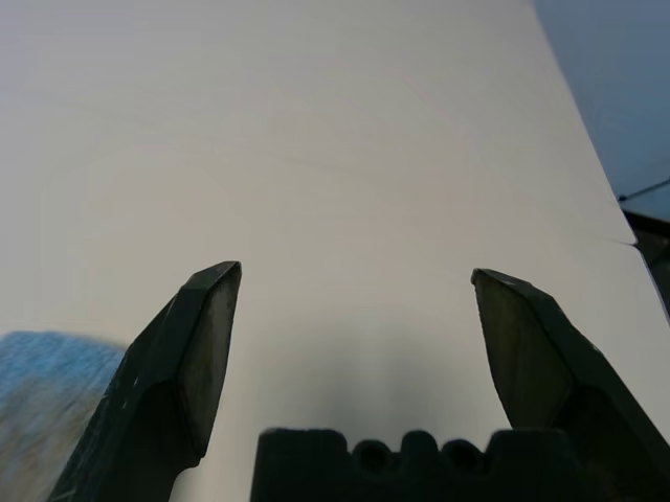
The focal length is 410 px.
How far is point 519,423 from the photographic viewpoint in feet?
0.32

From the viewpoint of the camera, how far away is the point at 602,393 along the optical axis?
77mm

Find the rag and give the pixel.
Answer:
(52,397)

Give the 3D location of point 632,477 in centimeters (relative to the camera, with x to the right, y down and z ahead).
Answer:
(5.2, 3.9, 7.0)

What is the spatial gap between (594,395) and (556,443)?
2.0 centimetres

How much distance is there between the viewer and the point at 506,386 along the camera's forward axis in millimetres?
105

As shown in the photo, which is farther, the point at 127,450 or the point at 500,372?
the point at 500,372

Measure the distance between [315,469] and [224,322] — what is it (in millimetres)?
47

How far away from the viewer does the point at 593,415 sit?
3.11 inches

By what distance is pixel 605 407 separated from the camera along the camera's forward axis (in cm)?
7.6

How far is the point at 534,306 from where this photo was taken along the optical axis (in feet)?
0.32

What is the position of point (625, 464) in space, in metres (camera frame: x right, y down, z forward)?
(0.052, 0.037, 0.071)

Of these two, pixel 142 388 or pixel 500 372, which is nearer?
pixel 142 388

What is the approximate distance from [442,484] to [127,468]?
1.75 inches

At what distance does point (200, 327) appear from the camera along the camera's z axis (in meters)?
0.08

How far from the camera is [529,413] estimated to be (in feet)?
0.31
